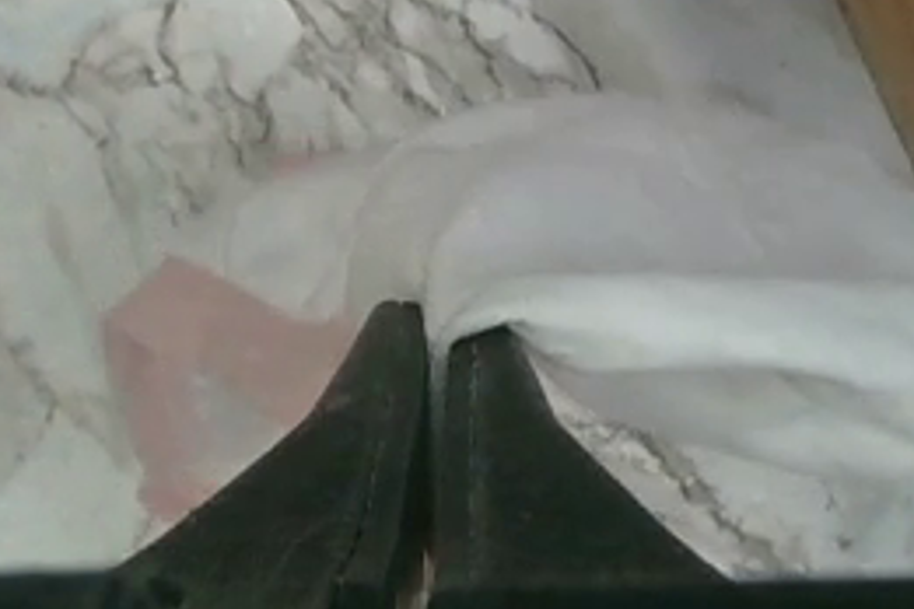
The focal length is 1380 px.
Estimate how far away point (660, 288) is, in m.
0.13
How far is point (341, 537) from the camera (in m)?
0.08
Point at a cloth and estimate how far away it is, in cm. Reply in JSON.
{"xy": [719, 281], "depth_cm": 13.6}
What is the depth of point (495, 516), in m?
0.09
